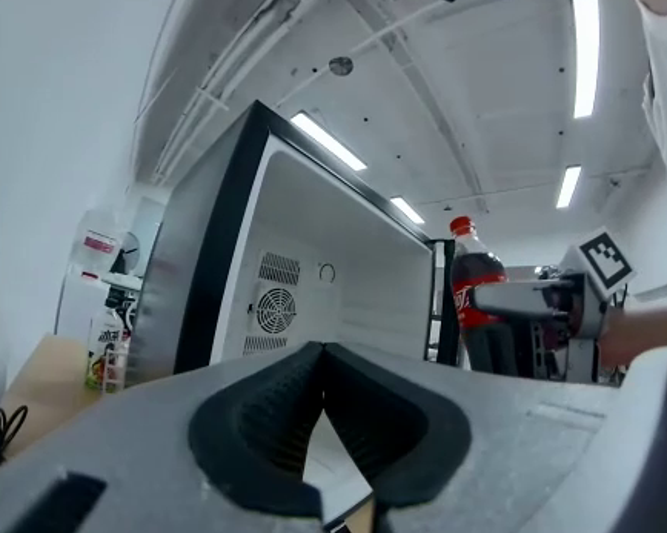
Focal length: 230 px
How far does the camera sit from the fridge at pixel column 289, row 288? In cm, please.
=> 45cm.
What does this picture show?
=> It shows a wide-angle view past dark gripper fingers of an open, empty mini fridge, with another gripper holding a soda bottle beside it.
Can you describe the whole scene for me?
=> A small fridge with a dark frame stands open and empty in a white room with bright strip lights on the ceiling. To its right, a gripper with a black-and-white marker on it holds a bottle of dark soda with a red cap. Dark gripper fingers fill the front of the view, and some bottles and other items sit off to the left.
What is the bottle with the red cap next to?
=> The open fridge
Camera distance of the spot at column 202, row 106? In cm, please.
=> 192cm.
